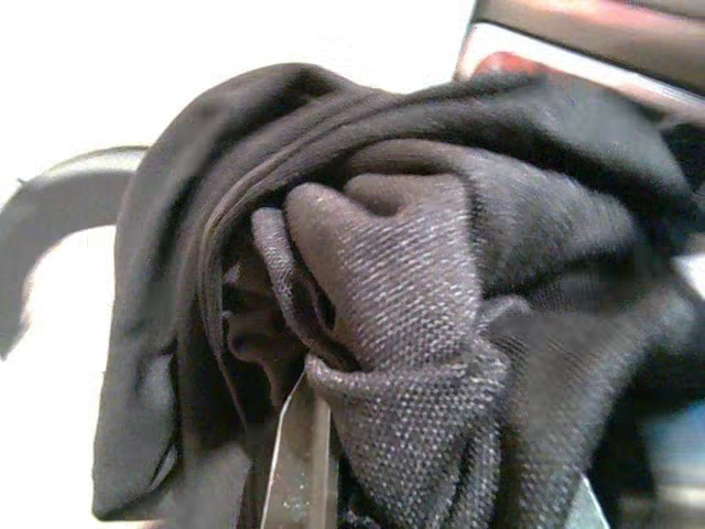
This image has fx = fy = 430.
Measured from the camera, the surface at (455, 130) is 0.093 metres away.
Measured from the camera, the surface at (433, 135) is 0.094 metres away.
